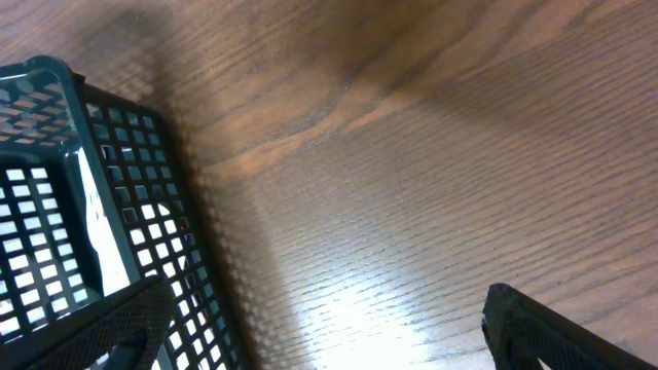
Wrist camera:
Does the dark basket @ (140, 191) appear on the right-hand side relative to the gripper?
No
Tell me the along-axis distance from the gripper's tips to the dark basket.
4 inches
